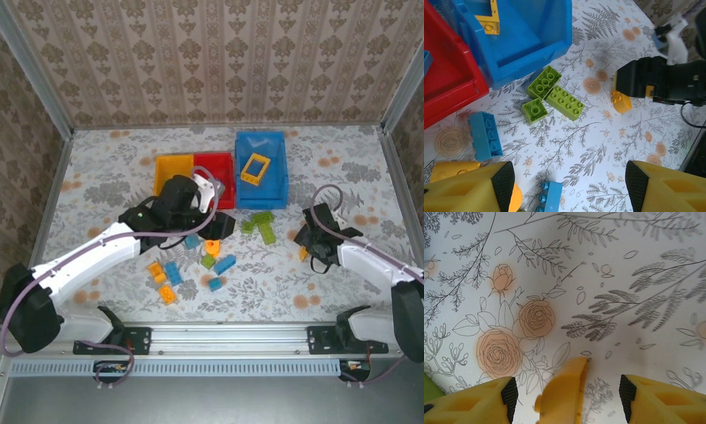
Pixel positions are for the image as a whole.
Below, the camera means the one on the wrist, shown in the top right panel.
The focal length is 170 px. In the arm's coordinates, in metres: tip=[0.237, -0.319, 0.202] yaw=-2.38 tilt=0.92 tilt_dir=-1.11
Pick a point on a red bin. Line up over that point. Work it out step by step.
Red bin: at (446, 66)
Spot straight below the gripper: (523, 177)
Offset right in the picture ≈ -0.135 m
Offset up in the picture ≈ 0.159 m
Picture right, in the arm's axes = (cos(yaw), sin(yaw)) = (cos(-2.38), sin(-2.38)) = (-0.724, -0.690)
Picture up, in the arm's axes = (-sin(yaw), cos(yaw)) = (0.690, -0.724)
Move = offset right * picture right + offset up * picture up = -0.135 * (-0.724, -0.690) + 0.159 * (0.690, -0.724) = (0.207, -0.022) m
New position = tip + move = (0.237, -0.319) + (0.207, -0.022) = (0.444, -0.341) m
Length of the move = sqrt(0.207^2 + (-0.022)^2) = 0.208 m
Lined up before the move (within 0.02 m)? 0.208 >= 0.02, so no
